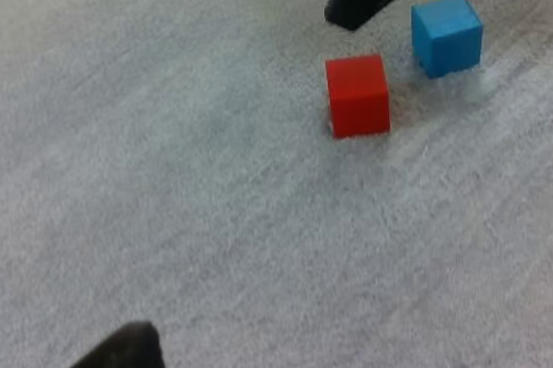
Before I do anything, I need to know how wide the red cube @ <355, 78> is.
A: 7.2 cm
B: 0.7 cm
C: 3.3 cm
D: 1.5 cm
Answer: C
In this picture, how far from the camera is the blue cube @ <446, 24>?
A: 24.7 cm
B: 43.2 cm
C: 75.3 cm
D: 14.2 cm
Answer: B
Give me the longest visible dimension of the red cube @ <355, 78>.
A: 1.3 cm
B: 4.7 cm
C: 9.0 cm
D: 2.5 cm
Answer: B
